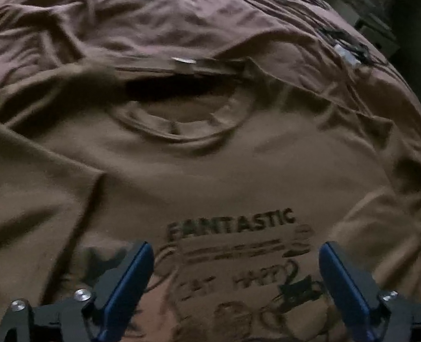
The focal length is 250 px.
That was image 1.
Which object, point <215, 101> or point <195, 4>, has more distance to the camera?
point <195, 4>
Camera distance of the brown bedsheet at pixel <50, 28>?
23.5 centimeters
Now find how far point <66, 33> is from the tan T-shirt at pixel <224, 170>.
25.1 centimeters
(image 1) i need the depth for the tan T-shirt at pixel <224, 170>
22.6 centimeters
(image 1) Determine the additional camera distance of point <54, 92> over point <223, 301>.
3.9 centimeters
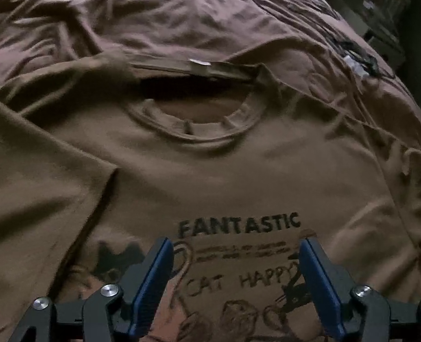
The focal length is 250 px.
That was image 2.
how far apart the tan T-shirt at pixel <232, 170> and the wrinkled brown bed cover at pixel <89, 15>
26.6 centimeters
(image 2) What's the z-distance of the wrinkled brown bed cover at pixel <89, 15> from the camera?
24.8 centimeters
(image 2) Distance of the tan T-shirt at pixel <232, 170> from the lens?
23.2 centimeters
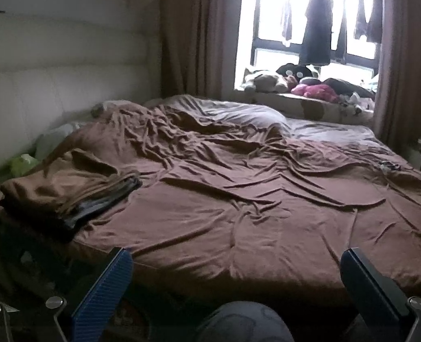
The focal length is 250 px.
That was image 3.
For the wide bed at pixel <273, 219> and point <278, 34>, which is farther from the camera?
point <278, 34>
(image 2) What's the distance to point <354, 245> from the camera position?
22.0 centimeters
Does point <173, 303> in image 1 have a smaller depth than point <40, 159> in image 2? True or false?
true
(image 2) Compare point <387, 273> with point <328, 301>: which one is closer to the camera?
point <328, 301>
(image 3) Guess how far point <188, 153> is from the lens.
101.7 centimeters
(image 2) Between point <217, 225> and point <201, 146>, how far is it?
7.8 centimeters
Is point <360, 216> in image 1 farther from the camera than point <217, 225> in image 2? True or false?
true
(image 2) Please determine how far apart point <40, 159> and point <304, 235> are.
24.5 centimeters
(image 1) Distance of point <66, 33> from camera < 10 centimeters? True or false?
false
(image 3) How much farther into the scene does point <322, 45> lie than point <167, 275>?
157.4 centimeters
